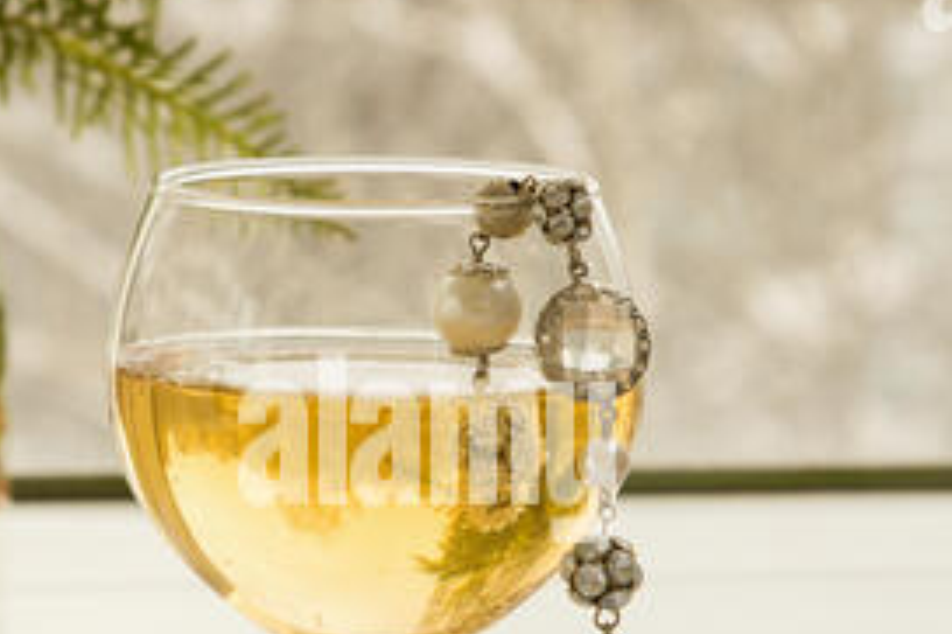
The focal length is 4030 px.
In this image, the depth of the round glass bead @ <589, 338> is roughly 74.3cm.
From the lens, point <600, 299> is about 74.6cm away.
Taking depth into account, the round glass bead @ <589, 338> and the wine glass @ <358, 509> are 5.3cm apart.
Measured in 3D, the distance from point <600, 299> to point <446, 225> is 3.2cm.
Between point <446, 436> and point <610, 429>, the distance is 3.7cm.
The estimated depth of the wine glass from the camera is 73.9cm.
